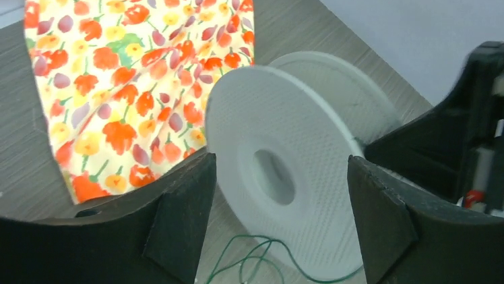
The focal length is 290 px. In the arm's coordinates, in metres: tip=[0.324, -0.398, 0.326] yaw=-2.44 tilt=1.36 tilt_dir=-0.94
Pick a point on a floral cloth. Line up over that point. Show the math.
Floral cloth: pixel (129, 76)
Where the gripper would land: (218, 232)
Gap right in the image: about -0.158 m
Gap up in the image: about 0.212 m
Image right, in the arm's axes = (cos(yaw), sin(yaw)) = (cos(-2.44), sin(-2.44)) = (-0.764, -0.645)
Image up, in the arm's axes = (-sin(yaw), cos(yaw)) = (0.645, -0.764)
Move = gap right * image right + gap up * image up = -0.158 * (-0.764, -0.645) + 0.212 * (0.645, -0.764) = (0.257, -0.060) m
Goal = tip + move = (0.324, -0.398) + (0.257, -0.060) = (0.581, -0.458) m
Distance to move = sqrt(0.257^2 + (-0.060)^2) = 0.264 m
Lined up before the move (within 0.02 m)? 0.264 >= 0.02, so no
